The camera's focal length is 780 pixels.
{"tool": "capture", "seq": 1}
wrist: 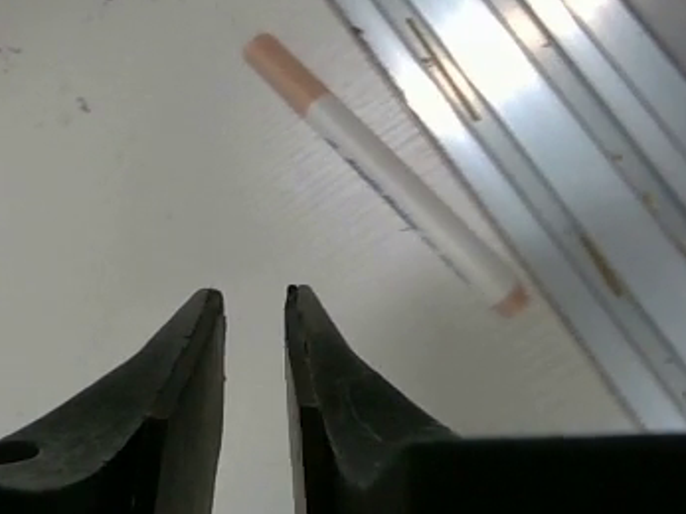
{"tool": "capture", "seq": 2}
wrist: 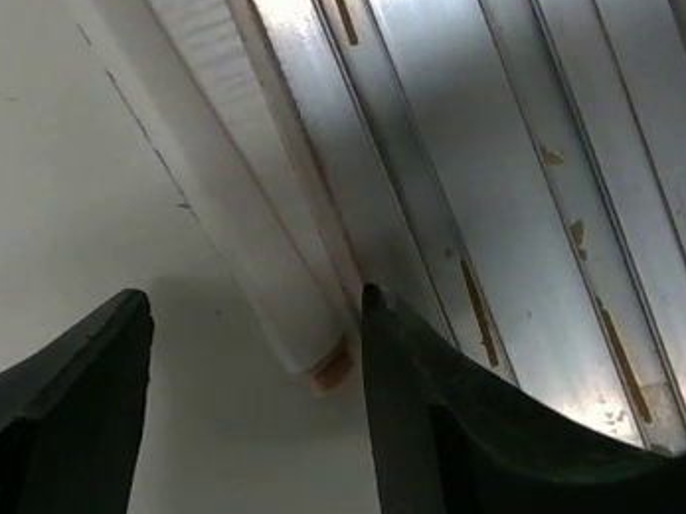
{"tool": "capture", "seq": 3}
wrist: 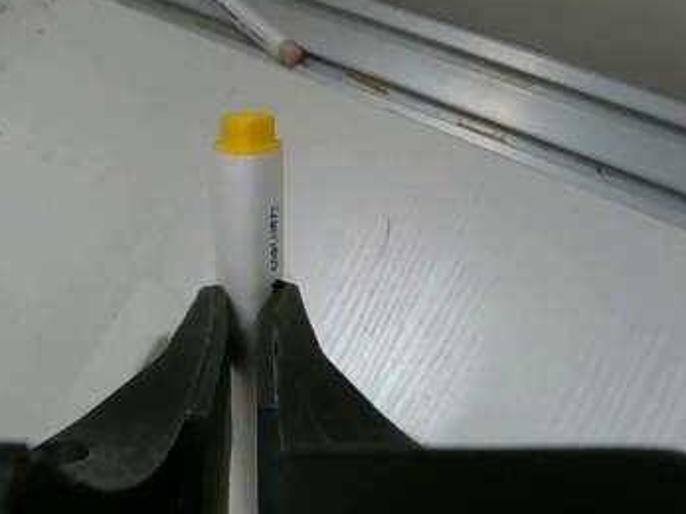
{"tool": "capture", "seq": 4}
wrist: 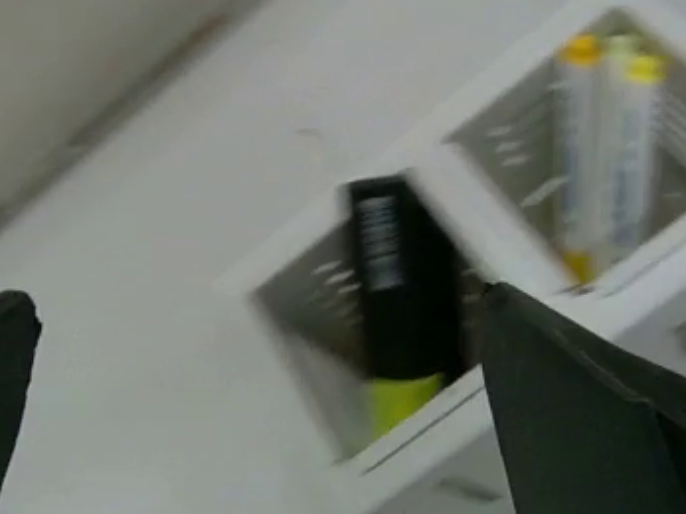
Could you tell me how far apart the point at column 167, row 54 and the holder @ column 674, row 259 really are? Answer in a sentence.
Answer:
The real-world distance between the point at column 167, row 54 and the holder @ column 674, row 259 is approximately 43.3 cm.
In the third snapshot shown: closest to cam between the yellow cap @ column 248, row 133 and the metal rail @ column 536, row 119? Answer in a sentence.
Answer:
Of the two, the yellow cap @ column 248, row 133 and the metal rail @ column 536, row 119, the one nearest the camera is the yellow cap.
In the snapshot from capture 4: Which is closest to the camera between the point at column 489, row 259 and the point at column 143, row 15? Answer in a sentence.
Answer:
Looking at the point at column 489, row 259 and the point at column 143, row 15, what sits nearer the lens is the point at column 489, row 259.
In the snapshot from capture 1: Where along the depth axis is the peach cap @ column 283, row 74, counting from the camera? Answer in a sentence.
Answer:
The z-distance from the camera to the peach cap @ column 283, row 74 is 26.2 cm.
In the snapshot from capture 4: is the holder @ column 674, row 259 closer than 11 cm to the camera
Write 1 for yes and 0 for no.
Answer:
0
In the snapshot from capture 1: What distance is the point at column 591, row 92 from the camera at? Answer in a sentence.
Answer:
The z-distance from the camera to the point at column 591, row 92 is 26.2 cm.
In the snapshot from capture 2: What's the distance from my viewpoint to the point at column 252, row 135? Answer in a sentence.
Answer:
From the lens, the point at column 252, row 135 is about 14.8 cm away.
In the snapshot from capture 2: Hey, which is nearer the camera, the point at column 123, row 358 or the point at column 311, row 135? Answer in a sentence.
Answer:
Of the two, the point at column 123, row 358 and the point at column 311, row 135, the one nearest the camera is the point at column 123, row 358.
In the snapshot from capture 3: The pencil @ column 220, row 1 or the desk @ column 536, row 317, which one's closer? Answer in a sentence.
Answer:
Of the desk @ column 536, row 317 and the pencil @ column 220, row 1, the lower depth value goes to the desk.
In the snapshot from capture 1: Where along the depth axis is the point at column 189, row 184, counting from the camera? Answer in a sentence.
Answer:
The distance from the camera to the point at column 189, row 184 is 27.6 cm.
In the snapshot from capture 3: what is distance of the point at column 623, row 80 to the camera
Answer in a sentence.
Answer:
The estimated depth of the point at column 623, row 80 from the camera is 35.8 cm.
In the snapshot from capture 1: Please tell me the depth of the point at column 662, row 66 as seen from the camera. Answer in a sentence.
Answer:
The camera sees the point at column 662, row 66 at a depth of 25.8 cm.
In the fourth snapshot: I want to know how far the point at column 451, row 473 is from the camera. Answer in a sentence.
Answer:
The point at column 451, row 473 appears at a camera distance of 26.2 cm.
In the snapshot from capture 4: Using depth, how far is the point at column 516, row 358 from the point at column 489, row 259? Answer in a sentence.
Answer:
A string stretched from the point at column 516, row 358 to the point at column 489, row 259 would measure 12.8 cm.
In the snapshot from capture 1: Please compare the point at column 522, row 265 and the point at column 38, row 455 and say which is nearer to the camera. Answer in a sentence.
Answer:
Between the point at column 522, row 265 and the point at column 38, row 455, the lens is nearest to the point at column 38, row 455.
